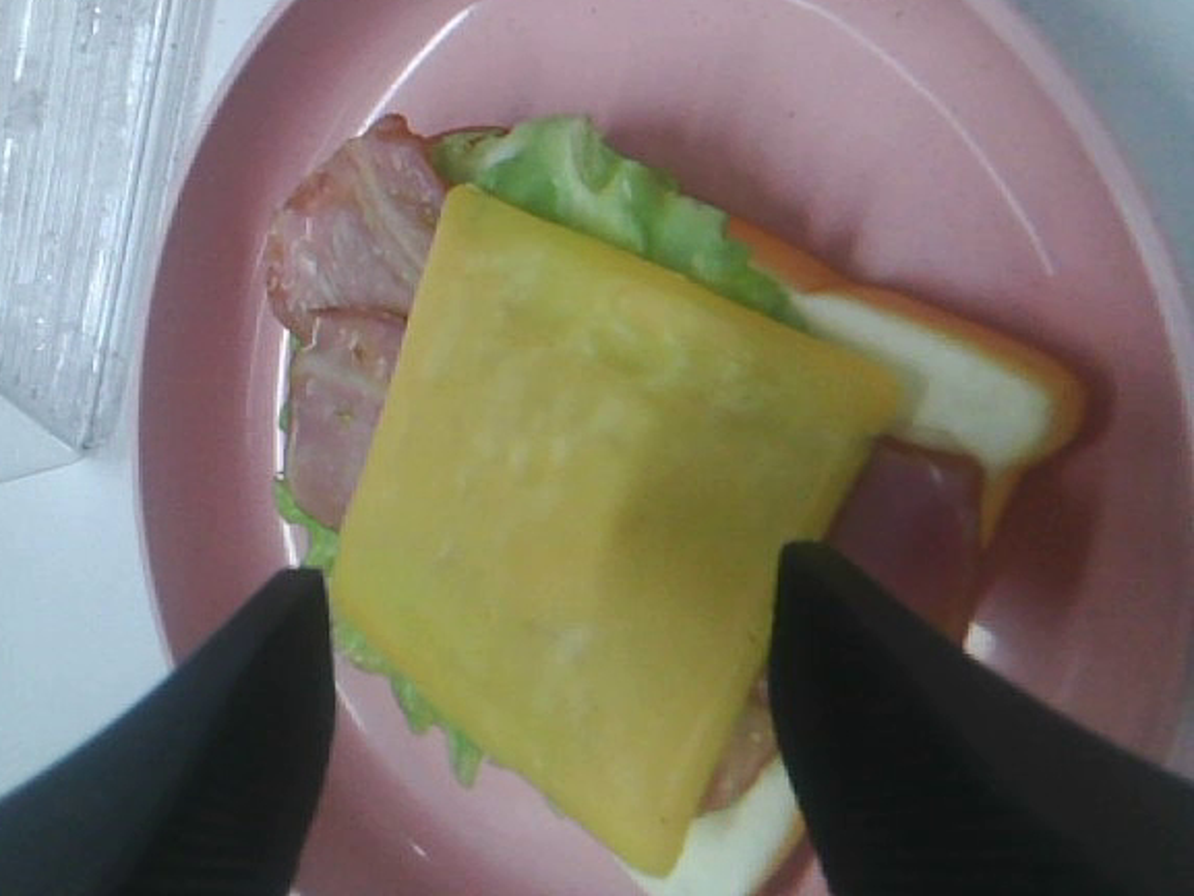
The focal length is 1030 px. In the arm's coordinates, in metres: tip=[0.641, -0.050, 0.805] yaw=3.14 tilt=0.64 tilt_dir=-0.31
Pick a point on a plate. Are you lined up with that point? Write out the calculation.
Plate: at (801, 56)
Spot straight below the gripper: (684, 533)
Gap right in the image ≈ 0.002 m
Gap up in the image ≈ 0.071 m
Image right, in the arm's axes = (cos(yaw), sin(yaw)) = (cos(3.14), sin(3.14)) = (-1.000, 0.002)
Image up, in the arm's axes = (-sin(yaw), cos(yaw)) = (-0.002, -1.000)
Move = gap right * image right + gap up * image up = 0.002 * (-1.000, 0.002) + 0.071 * (-0.002, -1.000) = (-0.002, -0.071) m
New position = tip + move = (0.641, -0.050) + (-0.002, -0.071) = (0.639, -0.121) m
Distance to move = sqrt((-0.002)^2 + (-0.071)^2) = 0.071 m
Lined up (within 0.02 m)? 0.071 >= 0.02, so no
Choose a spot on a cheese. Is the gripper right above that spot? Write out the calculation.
Cheese: at (607, 441)
Spot straight below the gripper: (684, 533)
Gap right in the image ≈ -0.015 m
Gap up in the image ≈ 0.011 m
Image right, in the arm's axes = (cos(yaw), sin(yaw)) = (cos(3.14), sin(3.14)) = (-1.000, 0.002)
Image up, in the arm's axes = (-sin(yaw), cos(yaw)) = (-0.002, -1.000)
Move = gap right * image right + gap up * image up = -0.015 * (-1.000, 0.002) + 0.011 * (-0.002, -1.000) = (0.015, -0.011) m
New position = tip + move = (0.641, -0.050) + (0.015, -0.011) = (0.656, -0.061) m
Distance to move = sqrt(0.015^2 + (-0.011)^2) = 0.019 m
Lined up (within 0.02 m)? 0.019 < 0.02, so yes
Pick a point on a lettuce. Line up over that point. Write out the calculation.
Lettuce: at (553, 166)
Spot straight below the gripper: (684, 533)
Gap right in the image ≈ -0.032 m
Gap up in the image ≈ 0.054 m
Image right, in the arm's axes = (cos(yaw), sin(yaw)) = (cos(3.14), sin(3.14)) = (-1.000, 0.002)
Image up, in the arm's axes = (-sin(yaw), cos(yaw)) = (-0.002, -1.000)
Move = gap right * image right + gap up * image up = -0.032 * (-1.000, 0.002) + 0.054 * (-0.002, -1.000) = (0.032, -0.054) m
New position = tip + move = (0.641, -0.050) + (0.032, -0.054) = (0.673, -0.104) m
Distance to move = sqrt(0.032^2 + (-0.054)^2) = 0.063 m
Lined up to begin with (within 0.02 m)? 0.063 >= 0.02, so no
